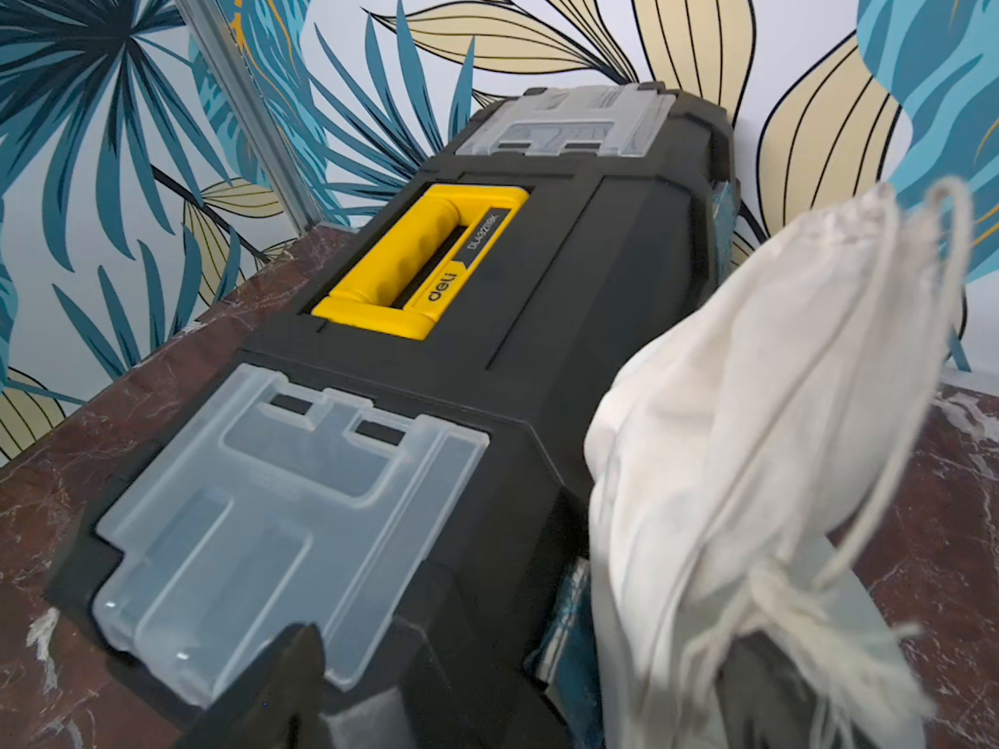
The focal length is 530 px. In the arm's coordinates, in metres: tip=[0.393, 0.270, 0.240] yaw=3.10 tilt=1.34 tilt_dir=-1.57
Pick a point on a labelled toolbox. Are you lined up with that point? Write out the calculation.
Labelled toolbox: at (358, 494)
Where the gripper would land if lowered straight down: (555, 736)
Error right in the image ≈ -0.064 m
Error up in the image ≈ 0.067 m
Image right, in the arm's axes = (cos(yaw), sin(yaw)) = (cos(3.10), sin(3.10)) = (-0.999, 0.042)
Image up, in the arm's axes = (-sin(yaw), cos(yaw)) = (-0.042, -0.999)
Move = error right × image right + error up × image up = -0.064 × (-0.999, 0.042) + 0.067 × (-0.042, -0.999) = (0.061, -0.070) m
Target = tip + move = (0.393, 0.270) + (0.061, -0.070) = (0.454, 0.200) m
Distance to move = √(0.061² + (-0.070)²) = 0.093 m
Lined up (within 0.02 m)? 0.093 ≥ 0.02, so no
